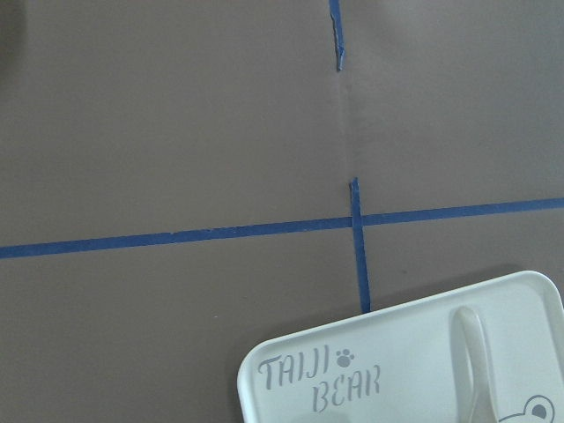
<question>When you look at this photo, can you tell me which of the two, point (452, 136) or point (211, 381), is positioned farther away from the camera that took it?</question>
<answer>Looks like point (452, 136).</answer>
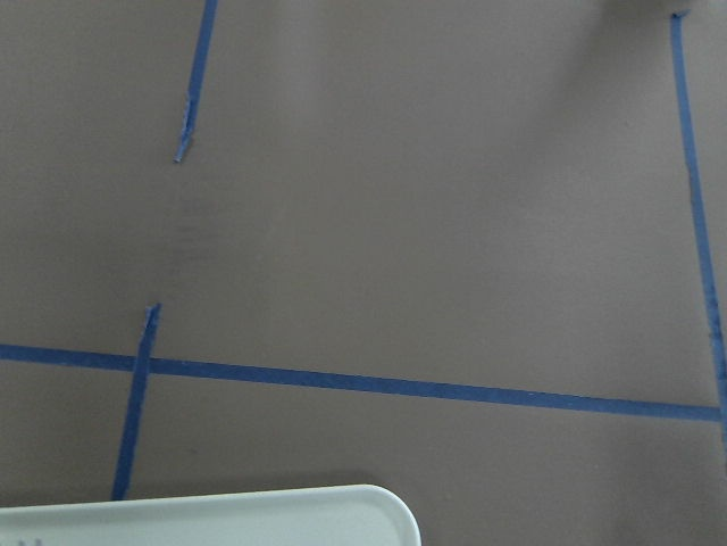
<question>When you look at this photo, can you tell me which of the two, point (98, 421) or point (495, 48), is positioned farther away from the camera that took it?</question>
<answer>Looks like point (495, 48).</answer>
